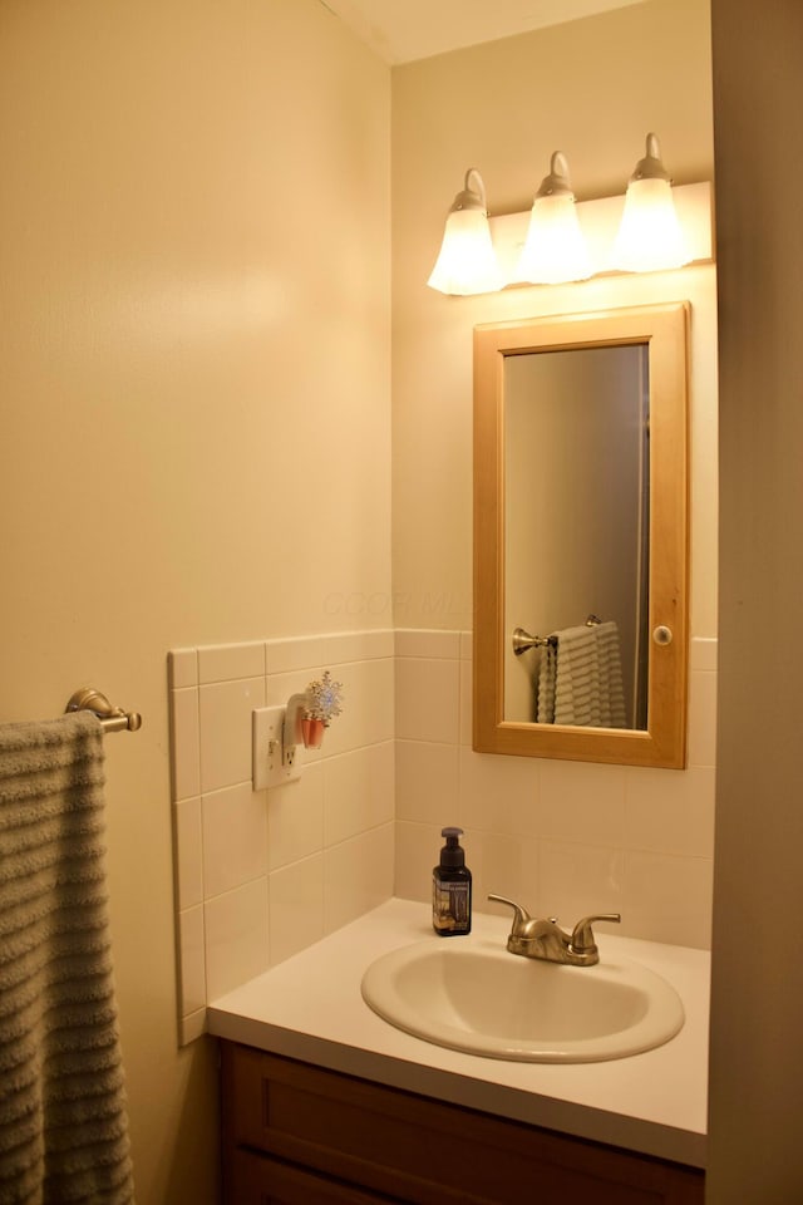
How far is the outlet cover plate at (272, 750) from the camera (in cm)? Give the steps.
Opposite edges: (272, 706), (275, 788)
Actual span ≈ 13.0 cm
Apparent span = √((275 - 272)² + (788 - 706)²) = 82 px
Focal length ≈ 920 px
Depth = focal length · actual span / apparent span = 920 · 13.0 / 82 = 145.9 cm
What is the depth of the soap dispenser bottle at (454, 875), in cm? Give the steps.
Opposite edges: (452, 826), (451, 937)
Actual span ≈ 19.9 cm
Apparent span = √((452 - 451)² + (937 - 826)²) = 111 px
Depth = focal length · actual span / apparent span = 920 · 19.9 / 111 = 164.9 cm
